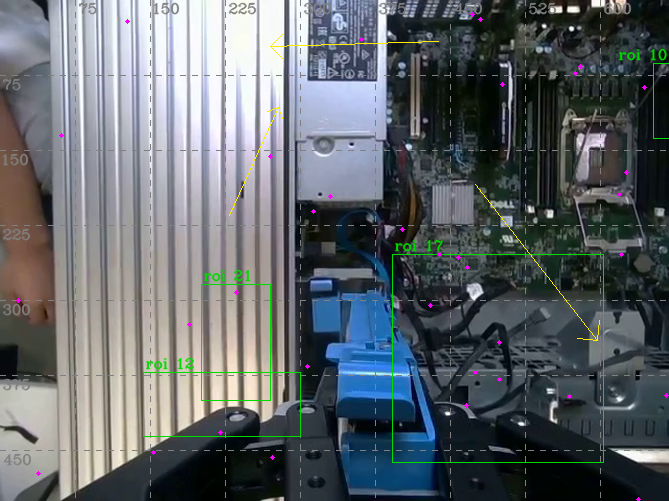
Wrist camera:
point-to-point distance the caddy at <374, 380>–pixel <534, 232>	393mm.
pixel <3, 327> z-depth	1342mm.
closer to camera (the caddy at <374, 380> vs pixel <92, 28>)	The caddy at <374, 380>.
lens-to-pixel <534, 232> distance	441mm.
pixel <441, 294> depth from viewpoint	442mm.
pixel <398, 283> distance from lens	414mm.
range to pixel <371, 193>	299mm.
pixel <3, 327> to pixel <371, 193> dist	1553mm.
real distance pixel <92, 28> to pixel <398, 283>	449mm.
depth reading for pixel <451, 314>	458mm.
